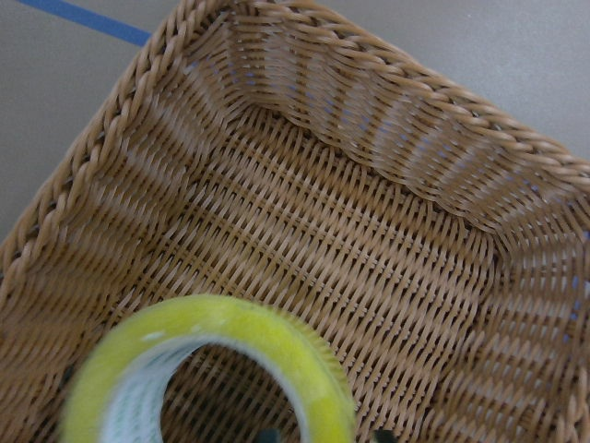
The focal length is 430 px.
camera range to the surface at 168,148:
21.5 centimeters
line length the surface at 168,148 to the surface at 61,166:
5.1 centimeters
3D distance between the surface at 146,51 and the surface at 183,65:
1.8 centimeters
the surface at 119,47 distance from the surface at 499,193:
23.2 centimeters
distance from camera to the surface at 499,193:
22.2 centimeters
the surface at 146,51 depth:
18.9 centimeters
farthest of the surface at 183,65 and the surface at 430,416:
The surface at 430,416
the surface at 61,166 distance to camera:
17.9 centimeters
